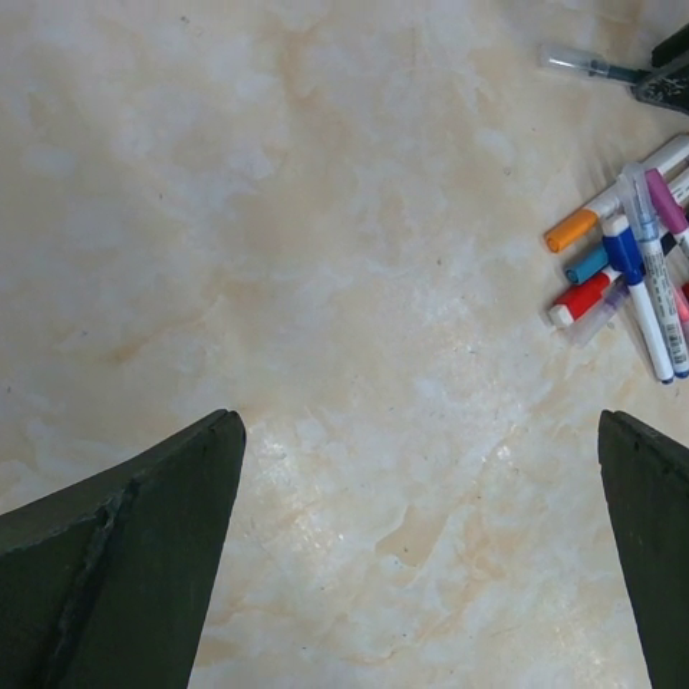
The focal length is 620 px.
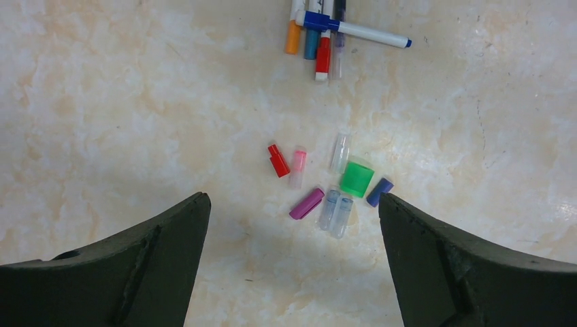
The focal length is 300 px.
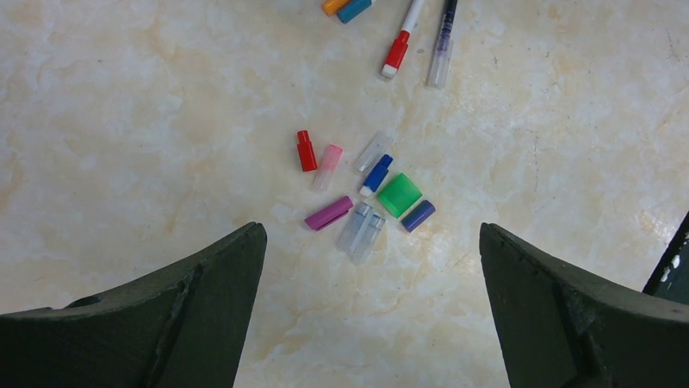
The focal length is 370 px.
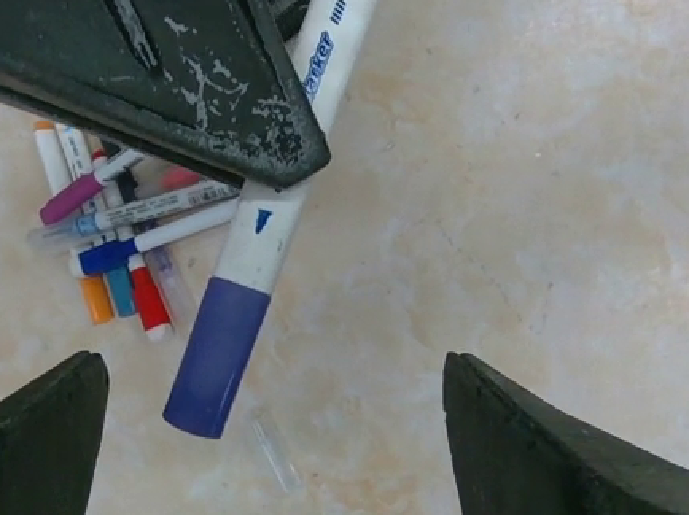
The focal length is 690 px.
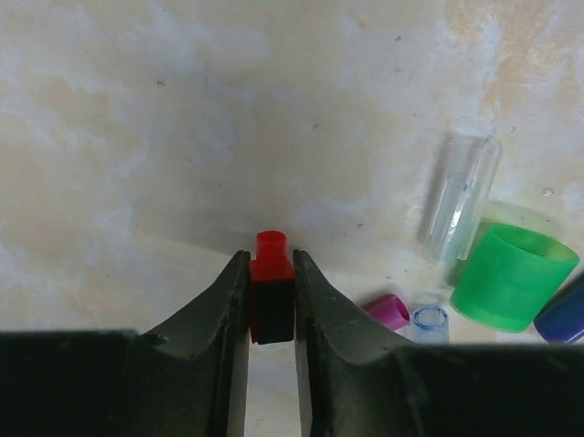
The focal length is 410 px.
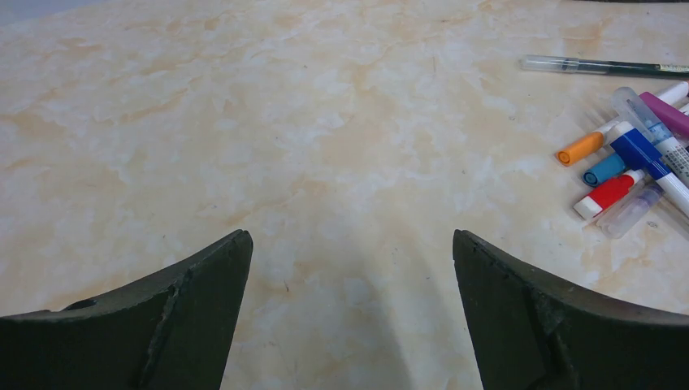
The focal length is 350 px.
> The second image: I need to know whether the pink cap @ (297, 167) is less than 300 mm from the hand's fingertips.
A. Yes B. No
A
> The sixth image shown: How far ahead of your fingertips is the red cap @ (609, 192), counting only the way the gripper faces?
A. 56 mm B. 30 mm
A
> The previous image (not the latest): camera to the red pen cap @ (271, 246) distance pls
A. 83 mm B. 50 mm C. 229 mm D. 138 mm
D
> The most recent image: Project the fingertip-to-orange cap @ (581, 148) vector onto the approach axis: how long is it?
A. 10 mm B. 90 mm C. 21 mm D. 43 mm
B
